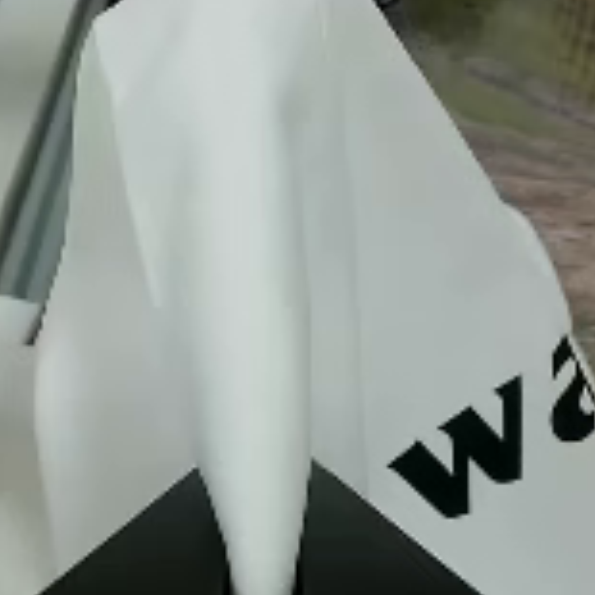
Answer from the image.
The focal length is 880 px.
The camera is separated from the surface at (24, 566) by 37.7 centimeters.
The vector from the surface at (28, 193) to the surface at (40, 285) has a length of 9.1 centimeters.
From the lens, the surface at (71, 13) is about 73.6 centimeters away.
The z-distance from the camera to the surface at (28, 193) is 57.2 centimeters.
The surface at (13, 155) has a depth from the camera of 60.1 centimeters.
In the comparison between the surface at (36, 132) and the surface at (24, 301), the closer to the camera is the surface at (24, 301).
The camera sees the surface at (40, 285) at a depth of 51.0 centimeters.
